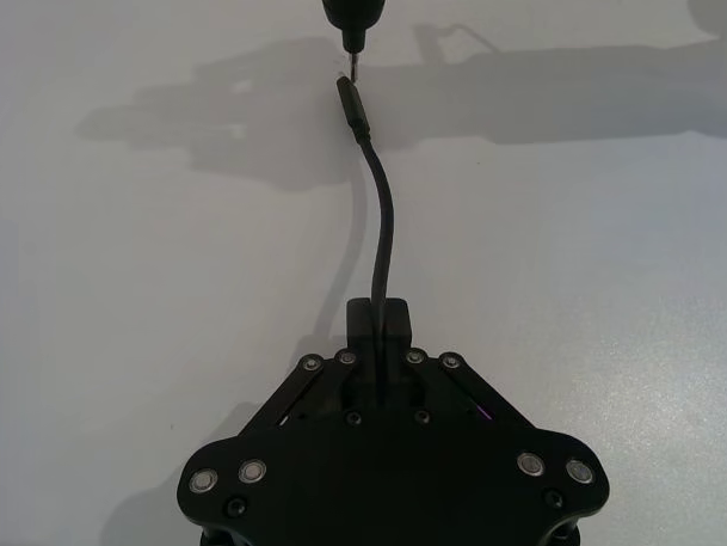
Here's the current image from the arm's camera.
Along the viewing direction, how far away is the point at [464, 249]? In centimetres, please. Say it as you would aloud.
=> twenty centimetres
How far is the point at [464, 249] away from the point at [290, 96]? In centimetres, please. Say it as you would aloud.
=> twelve centimetres
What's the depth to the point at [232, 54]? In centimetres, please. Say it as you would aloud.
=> twenty-five centimetres
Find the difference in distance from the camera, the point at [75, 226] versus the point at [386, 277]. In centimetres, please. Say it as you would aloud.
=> four centimetres
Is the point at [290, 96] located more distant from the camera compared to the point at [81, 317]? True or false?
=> true
